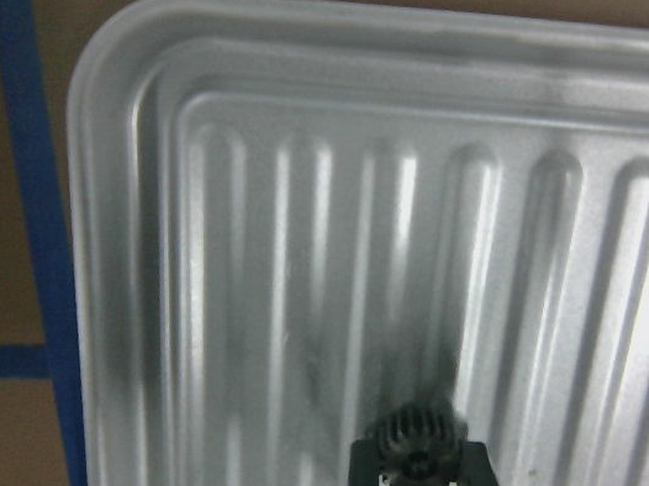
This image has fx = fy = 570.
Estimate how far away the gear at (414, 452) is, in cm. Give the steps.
Actual size ≈ 2.0 cm
Edge pixels: (380, 459), (459, 443)
Size in the image = √((459 - 380)² + (459 - 443)²) = 81 px
Distance from the camera = focal length × actual size / size in the image = 570 × 2.0 / 81 = 14.1 cm
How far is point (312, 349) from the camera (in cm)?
15.1
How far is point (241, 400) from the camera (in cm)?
15.4
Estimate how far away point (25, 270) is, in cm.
14.6
